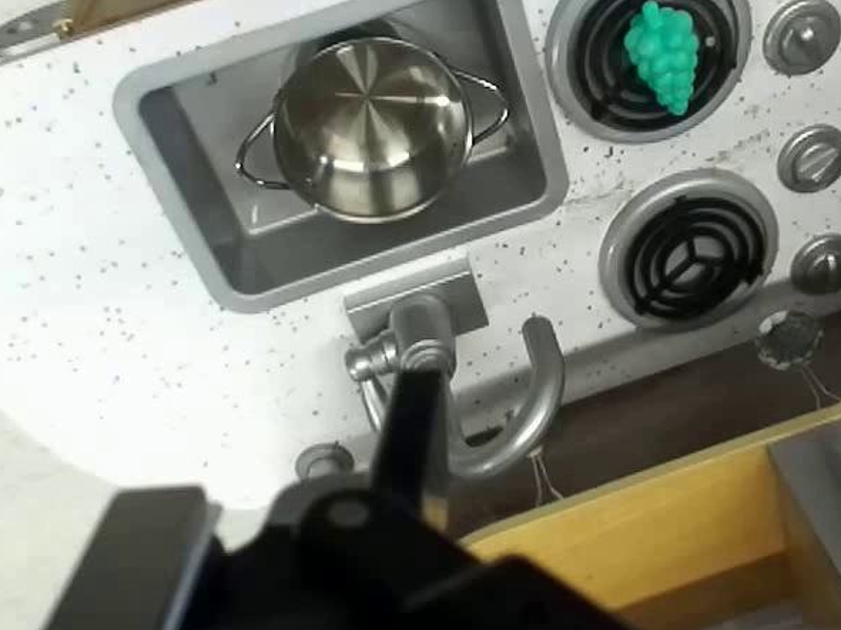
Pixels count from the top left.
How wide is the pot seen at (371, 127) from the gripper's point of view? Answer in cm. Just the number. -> 13
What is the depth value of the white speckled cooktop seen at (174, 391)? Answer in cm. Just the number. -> 74
